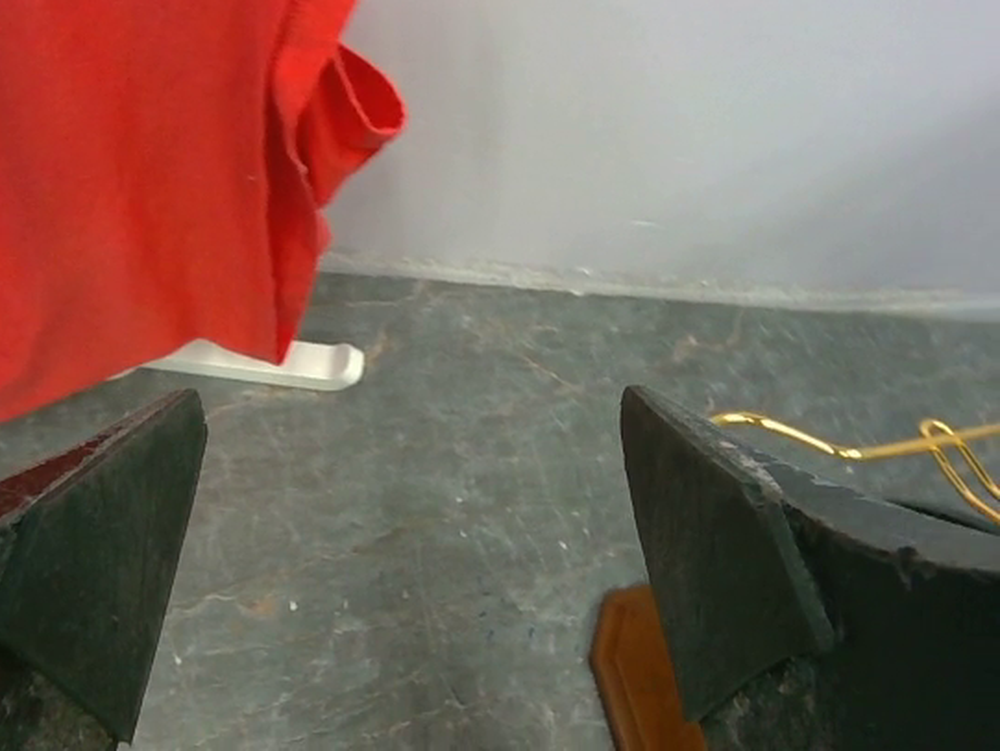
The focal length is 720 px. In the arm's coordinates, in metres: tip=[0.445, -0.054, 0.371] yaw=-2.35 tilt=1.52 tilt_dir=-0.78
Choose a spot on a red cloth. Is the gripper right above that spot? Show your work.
Red cloth: pixel (95, 104)
Going straight down, the gripper lands at: (310, 685)
Error right in the image ~ -0.116 m
Error up in the image ~ 0.165 m
Image right, in the arm's axes = (cos(yaw), sin(yaw)) = (cos(-2.35), sin(-2.35)) = (-0.703, -0.711)
Image up, in the arm's axes = (-sin(yaw), cos(yaw)) = (0.711, -0.703)
Move = error right * image right + error up * image up = -0.116 * (-0.703, -0.711) + 0.165 * (0.711, -0.703) = (0.199, -0.034) m
New position = tip + move = (0.445, -0.054) + (0.199, -0.034) = (0.644, -0.088) m
Length of the move = sqrt(0.199**2 + (-0.034)**2) = 0.202 m
Lined up (within 0.02 m)? 0.202 >= 0.02, so no
